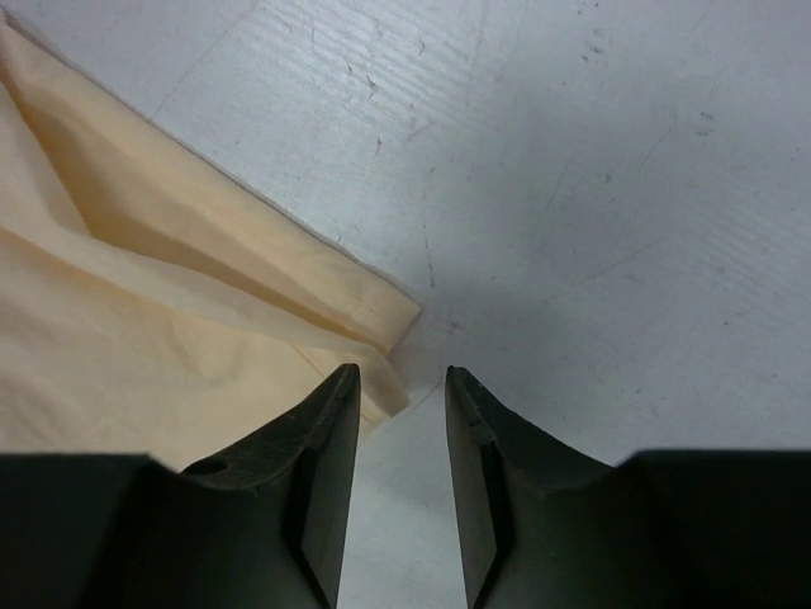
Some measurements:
Which side of the fingers is the cloth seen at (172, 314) on, and how far over? A rough figure will do.
I'd say 8 centimeters to the left.
Work out how far the cloth is from the camera's viewpoint. A rough figure will do.
It's 17 centimeters away.
